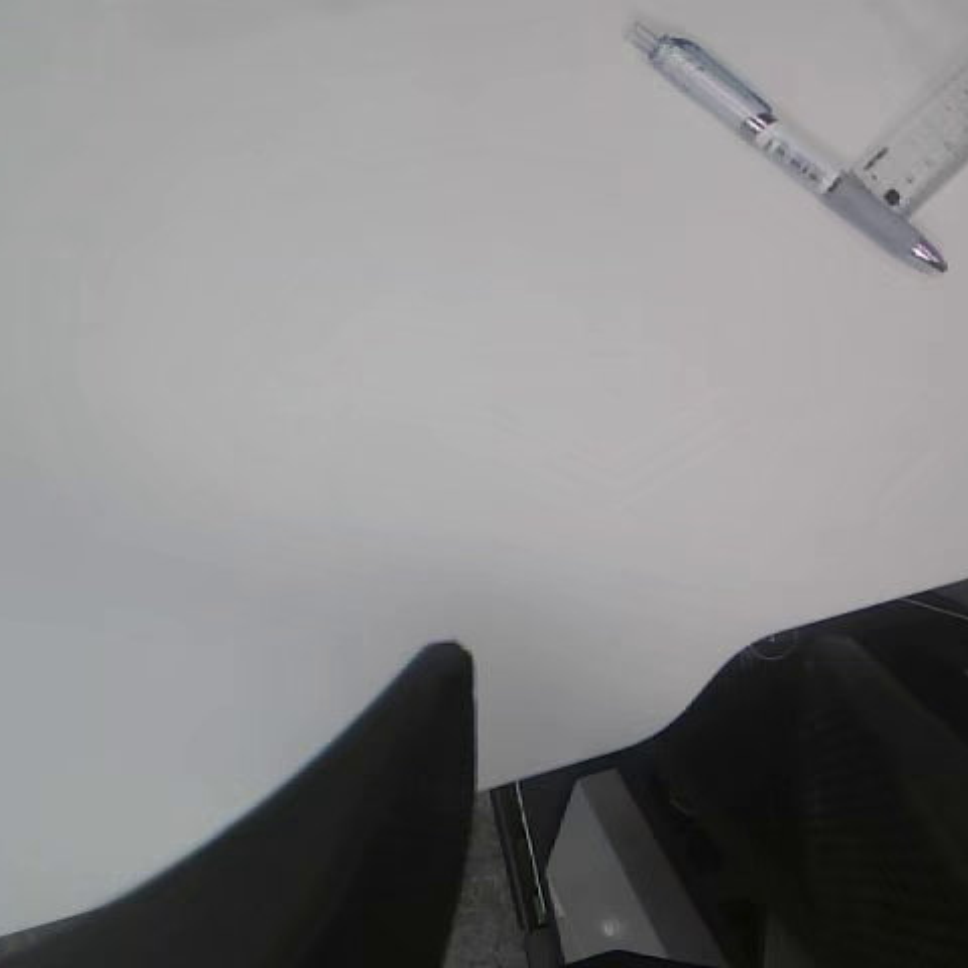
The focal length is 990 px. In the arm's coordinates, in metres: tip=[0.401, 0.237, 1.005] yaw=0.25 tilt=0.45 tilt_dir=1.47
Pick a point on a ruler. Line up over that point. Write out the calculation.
Ruler: pixel (950, 130)
Going straight down, the gripper lands at: (520, 577)
Gap right in the image ≈ 0.166 m
Gap up in the image ≈ 0.173 m
Image right, in the arm's axes = (cos(yaw), sin(yaw)) = (cos(0.25), sin(0.25)) = (0.969, 0.247)
Image up, in the arm's axes = (-sin(yaw), cos(yaw)) = (-0.247, 0.969)
Move = gap right × image right + gap up × image up = 0.166 × (0.969, 0.247) + 0.173 × (-0.247, 0.969) = (0.118, 0.209) m
Target = tip + move = (0.401, 0.237) + (0.118, 0.209) = (0.519, 0.446) m
Length of the move = √(0.118² + 0.209²) = 0.240 m
Lined up to begin with (within 0.02 m)? 0.240 ≥ 0.02, so no
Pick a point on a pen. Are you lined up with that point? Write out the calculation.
Pen: pixel (682, 61)
Going straight down, the gripper lands at: (520, 577)
Gap right in the image ≈ 0.057 m
Gap up in the image ≈ 0.191 m
Image right, in the arm's axes = (cos(yaw), sin(yaw)) = (cos(0.25), sin(0.25)) = (0.969, 0.247)
Image up, in the arm's axes = (-sin(yaw), cos(yaw)) = (-0.247, 0.969)
Move = gap right × image right + gap up × image up = 0.057 × (0.969, 0.247) + 0.191 × (-0.247, 0.969) = (0.008, 0.199) m
Target = tip + move = (0.401, 0.237) + (0.008, 0.199) = (0.409, 0.436) m
Length of the move = √(0.008² + 0.199²) = 0.199 m
Lined up (within 0.02 m)? 0.199 ≥ 0.02, so no
